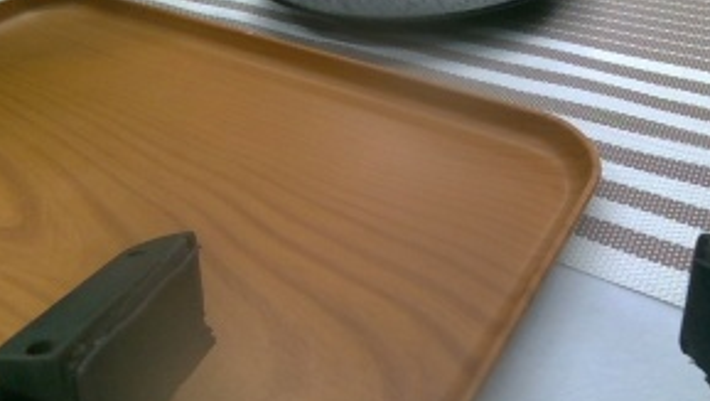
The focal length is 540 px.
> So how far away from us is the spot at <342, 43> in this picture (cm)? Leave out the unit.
29.5
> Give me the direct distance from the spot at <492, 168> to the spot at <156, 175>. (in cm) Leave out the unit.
13.3
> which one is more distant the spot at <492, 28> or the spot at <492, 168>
spot at <492, 28>
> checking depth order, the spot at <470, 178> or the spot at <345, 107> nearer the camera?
spot at <470, 178>
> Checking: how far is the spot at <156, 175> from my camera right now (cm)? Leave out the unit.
21.9
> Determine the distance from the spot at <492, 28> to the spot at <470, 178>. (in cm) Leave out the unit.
13.1
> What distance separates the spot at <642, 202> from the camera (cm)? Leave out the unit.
18.4
